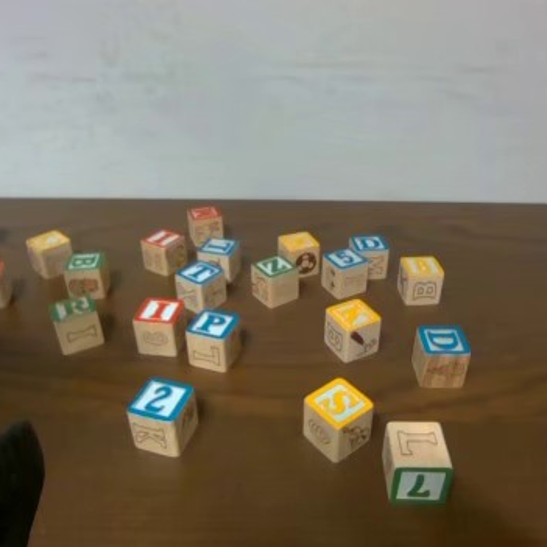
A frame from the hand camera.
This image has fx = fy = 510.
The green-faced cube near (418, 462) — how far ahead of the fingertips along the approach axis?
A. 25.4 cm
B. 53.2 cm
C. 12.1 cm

C

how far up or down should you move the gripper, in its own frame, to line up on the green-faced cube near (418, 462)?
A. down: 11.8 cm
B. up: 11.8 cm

A

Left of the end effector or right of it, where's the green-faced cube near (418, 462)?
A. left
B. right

B

